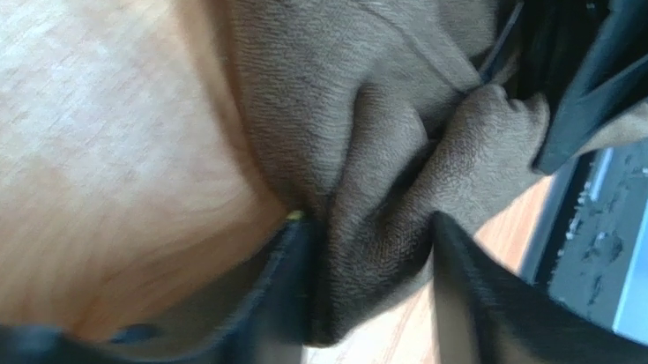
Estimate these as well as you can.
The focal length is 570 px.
The camera is separated from pixel [504, 47] by 20.2 centimetres.
Looking through the camera, pixel [75, 55] is about 10.8 centimetres away.
From where the picture was taken, pixel [114, 32] is about 11.2 centimetres away.
Pixel [526, 33] is farther from the camera than pixel [306, 182] by 5.8 centimetres.
The image puts pixel [574, 238] at a depth of 31.2 centimetres.
From the lens, pixel [30, 308] is about 10.8 centimetres away.
